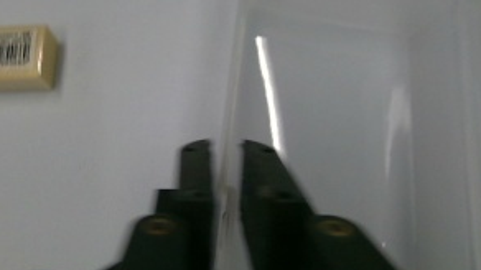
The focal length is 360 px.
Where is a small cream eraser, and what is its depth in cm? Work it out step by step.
Position in the image: (5, 53)
Endpoints: (7, 27), (7, 89)
Span in the image = 89 - 27 = 62 px
Physical span ≈ 2.4 cm
Depth = focal length × physical span / span in the image = 360 × 2.4 / 62 = 13.9 cm
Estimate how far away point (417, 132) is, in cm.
12.8
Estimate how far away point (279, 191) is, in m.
0.076
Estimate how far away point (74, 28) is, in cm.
15.0
